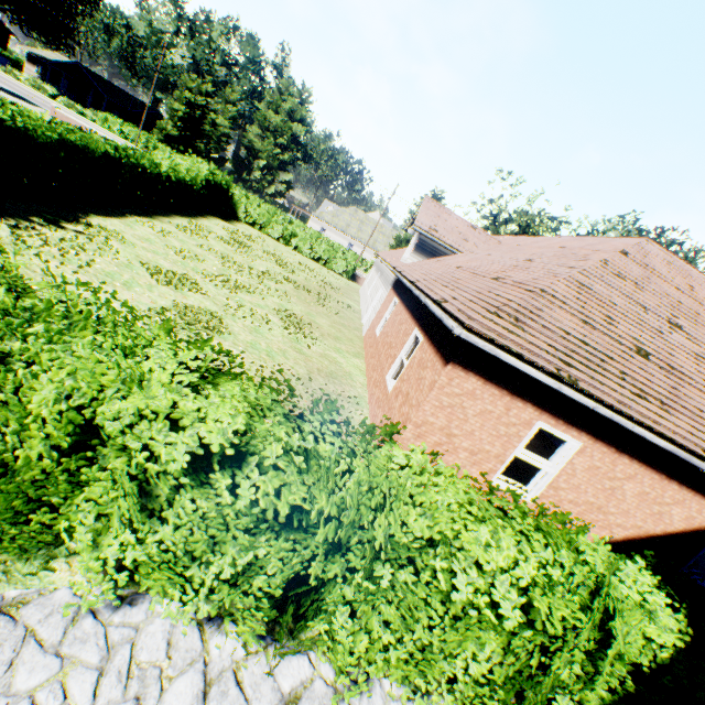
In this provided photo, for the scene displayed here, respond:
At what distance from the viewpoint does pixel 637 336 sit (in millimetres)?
7629

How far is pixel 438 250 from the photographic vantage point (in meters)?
16.7

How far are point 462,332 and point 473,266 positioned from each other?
7112mm

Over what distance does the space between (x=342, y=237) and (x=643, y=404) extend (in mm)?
54490

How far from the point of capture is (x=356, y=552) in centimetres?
303

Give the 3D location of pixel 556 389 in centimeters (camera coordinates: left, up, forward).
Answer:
(-346, -62, 596)

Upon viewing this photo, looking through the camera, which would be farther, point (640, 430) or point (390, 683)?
point (640, 430)

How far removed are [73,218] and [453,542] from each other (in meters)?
14.2

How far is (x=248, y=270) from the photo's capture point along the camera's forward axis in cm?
1697

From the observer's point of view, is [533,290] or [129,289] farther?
[129,289]

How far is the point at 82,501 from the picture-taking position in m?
3.12

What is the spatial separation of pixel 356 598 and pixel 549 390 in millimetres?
4999

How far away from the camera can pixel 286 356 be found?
33.3 feet

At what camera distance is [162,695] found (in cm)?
283

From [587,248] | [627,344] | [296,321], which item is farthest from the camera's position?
[296,321]

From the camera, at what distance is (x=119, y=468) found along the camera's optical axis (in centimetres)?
267

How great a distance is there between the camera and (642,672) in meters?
3.63

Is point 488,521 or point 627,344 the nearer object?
point 488,521

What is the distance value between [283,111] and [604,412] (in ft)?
278

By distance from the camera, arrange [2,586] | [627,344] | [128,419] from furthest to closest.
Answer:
[627,344] → [2,586] → [128,419]

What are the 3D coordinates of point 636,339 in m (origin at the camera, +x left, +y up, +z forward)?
(-6.08, 0.27, 7.55)

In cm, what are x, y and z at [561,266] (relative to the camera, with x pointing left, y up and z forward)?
(-526, 218, 889)

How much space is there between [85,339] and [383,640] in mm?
3552
